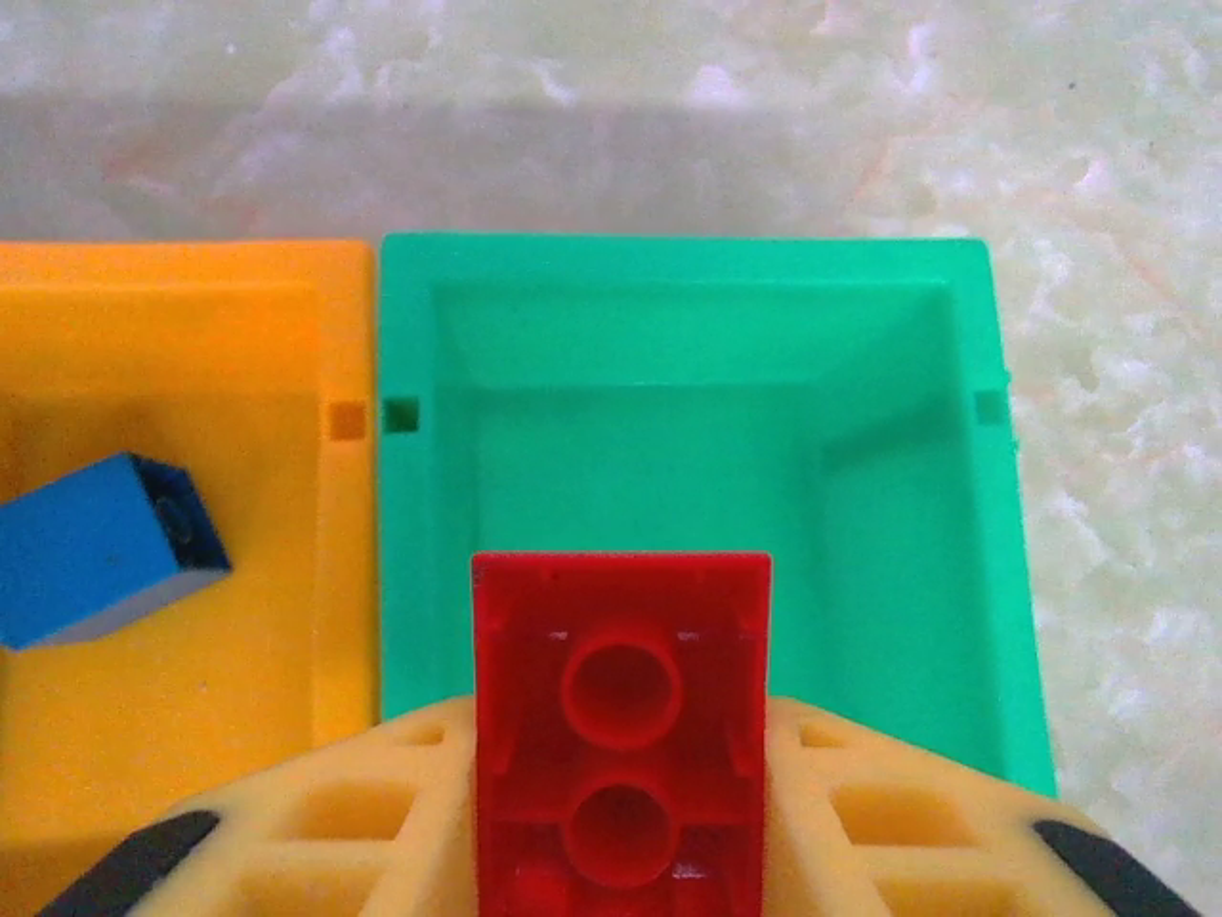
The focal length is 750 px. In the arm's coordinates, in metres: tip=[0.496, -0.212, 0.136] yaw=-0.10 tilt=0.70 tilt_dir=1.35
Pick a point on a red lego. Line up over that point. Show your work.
Red lego: at (621, 717)
Spot straight below the gripper: (619, 692)
Error right in the image ≈ -0.001 m
Error up in the image ≈ -0.002 m
Image right, in the arm's axes = (cos(yaw), sin(yaw)) = (cos(-0.10), sin(-0.10)) = (0.995, -0.100)
Image up, in the arm's axes = (-sin(yaw), cos(yaw)) = (0.100, 0.995)
Move = error right × image right + error up × image up = -0.001 × (0.995, -0.100) + (-0.002) × (0.100, 0.995) = (-0.001, -0.002) m
Target = tip + move = (0.496, -0.212) + (-0.001, -0.002) = (0.495, -0.214) m
Distance to move = √((-0.001)² + (-0.002)²) = 0.002 m
Lined up already (within 0.02 m)? 0.002 < 0.02, so yes
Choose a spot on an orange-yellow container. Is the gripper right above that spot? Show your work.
Orange-yellow container: at (174, 287)
Spot straight below the gripper: (619, 692)
Error right in the image ≈ -0.079 m
Error up in the image ≈ 0.065 m
Image right, in the arm's axes = (cos(yaw), sin(yaw)) = (cos(-0.10), sin(-0.10)) = (0.995, -0.100)
Image up, in the arm's axes = (-sin(yaw), cos(yaw)) = (0.100, 0.995)
Move = error right × image right + error up × image up = -0.079 × (0.995, -0.100) + 0.065 × (0.100, 0.995) = (-0.072, 0.073) m
Target = tip + move = (0.496, -0.212) + (-0.072, 0.073) = (0.424, -0.139) m
Distance to move = √((-0.072)² + 0.073²) = 0.103 m
Lined up (within 0.02 m)? 0.103 ≥ 0.02, so no
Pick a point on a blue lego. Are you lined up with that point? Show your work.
Blue lego: at (96, 551)
Spot straight below the gripper: (619, 692)
Error right in the image ≈ -0.112 m
Error up in the image ≈ 0.020 m
Image right, in the arm's axes = (cos(yaw), sin(yaw)) = (cos(-0.10), sin(-0.10)) = (0.995, -0.100)
Image up, in the arm's axes = (-sin(yaw), cos(yaw)) = (0.100, 0.995)
Move = error right × image right + error up × image up = -0.112 × (0.995, -0.100) + 0.020 × (0.100, 0.995) = (-0.109, 0.031) m
Target = tip + move = (0.496, -0.212) + (-0.109, 0.031) = (0.387, -0.181) m
Distance to move = √((-0.109)² + 0.031²) = 0.113 m
Lined up (within 0.02 m)? 0.113 ≥ 0.02, so no
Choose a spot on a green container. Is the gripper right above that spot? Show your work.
Green container: at (631, 268)
Spot straight below the gripper: (619, 692)
Error right in the image ≈ 0.005 m
Error up in the image ≈ 0.073 m
Image right, in the arm's axes = (cos(yaw), sin(yaw)) = (cos(-0.10), sin(-0.10)) = (0.995, -0.100)
Image up, in the arm's axes = (-sin(yaw), cos(yaw)) = (0.100, 0.995)
Move = error right × image right + error up × image up = 0.005 × (0.995, -0.100) + 0.073 × (0.100, 0.995) = (0.012, 0.072) m
Target = tip + move = (0.496, -0.212) + (0.012, 0.072) = (0.508, -0.140) m
Distance to move = √(0.012² + 0.072²) = 0.073 m
Lined up (within 0.02 m)? 0.073 ≥ 0.02, so no
